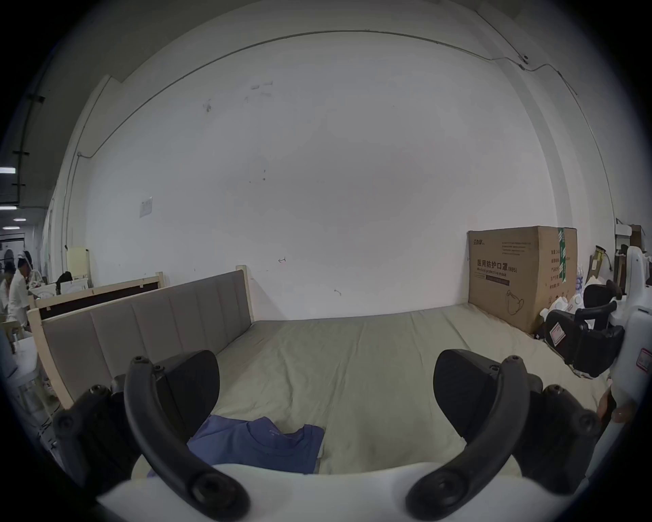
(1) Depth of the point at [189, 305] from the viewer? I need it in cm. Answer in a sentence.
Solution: The distance between the lens and the point at [189, 305] is 64.6 centimeters.
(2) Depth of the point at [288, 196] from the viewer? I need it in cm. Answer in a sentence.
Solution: The distance between the lens and the point at [288, 196] is 115.7 centimeters.
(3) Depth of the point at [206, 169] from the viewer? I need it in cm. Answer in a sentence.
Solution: The distance between the lens and the point at [206, 169] is 118.4 centimeters.
